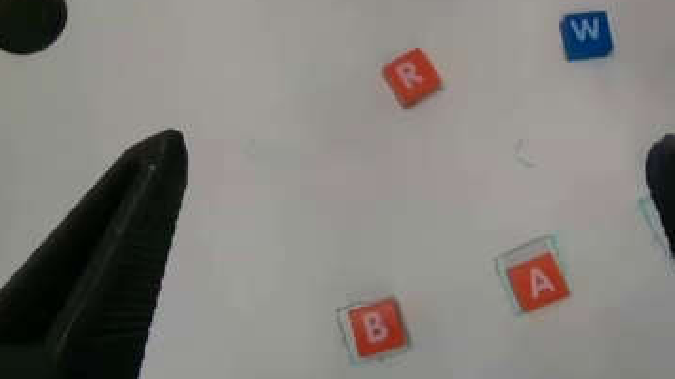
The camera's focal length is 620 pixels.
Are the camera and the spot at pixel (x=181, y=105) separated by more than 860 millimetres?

No.

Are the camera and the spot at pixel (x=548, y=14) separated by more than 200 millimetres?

Yes.

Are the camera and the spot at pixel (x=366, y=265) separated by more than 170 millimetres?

Yes.

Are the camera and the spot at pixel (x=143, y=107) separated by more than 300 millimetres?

Yes.

